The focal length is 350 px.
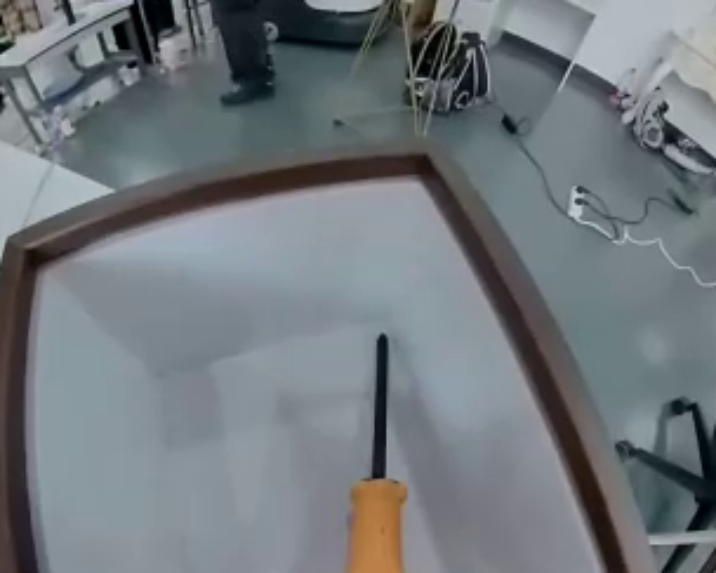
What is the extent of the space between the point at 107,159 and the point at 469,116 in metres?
1.697

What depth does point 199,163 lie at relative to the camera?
4.772ft

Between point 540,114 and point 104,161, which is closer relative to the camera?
point 104,161

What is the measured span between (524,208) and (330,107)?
985mm

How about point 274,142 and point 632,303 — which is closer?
point 632,303

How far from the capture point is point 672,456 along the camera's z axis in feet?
2.850

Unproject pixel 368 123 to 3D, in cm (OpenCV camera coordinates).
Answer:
(4.3, -74.0, 167.3)

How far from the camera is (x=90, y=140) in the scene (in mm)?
1619

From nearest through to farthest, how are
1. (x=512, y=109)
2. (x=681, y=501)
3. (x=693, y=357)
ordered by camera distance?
(x=681, y=501) → (x=693, y=357) → (x=512, y=109)

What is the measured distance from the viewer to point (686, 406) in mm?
922

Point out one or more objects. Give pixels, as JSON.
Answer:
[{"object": "container", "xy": [8, 425]}]

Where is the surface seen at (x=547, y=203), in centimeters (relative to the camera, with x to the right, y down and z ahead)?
(79.4, -39.1, 148.8)

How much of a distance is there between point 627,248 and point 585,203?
10.90 inches

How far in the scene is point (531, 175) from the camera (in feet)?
5.230

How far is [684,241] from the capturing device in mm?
1564

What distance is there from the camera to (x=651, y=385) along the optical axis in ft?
3.349

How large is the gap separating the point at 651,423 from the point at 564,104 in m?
2.065

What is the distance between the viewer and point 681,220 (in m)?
1.678
